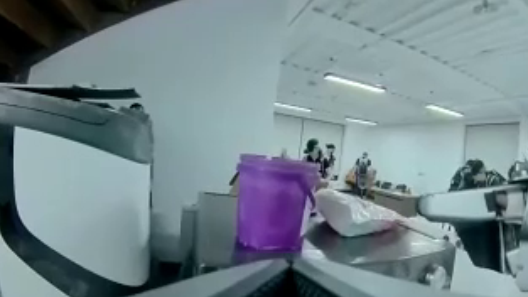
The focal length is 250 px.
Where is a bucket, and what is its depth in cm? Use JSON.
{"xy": [270, 201], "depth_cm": 44.0}
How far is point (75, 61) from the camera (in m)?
1.333
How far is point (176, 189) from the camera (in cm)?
161.5
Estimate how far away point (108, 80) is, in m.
1.428
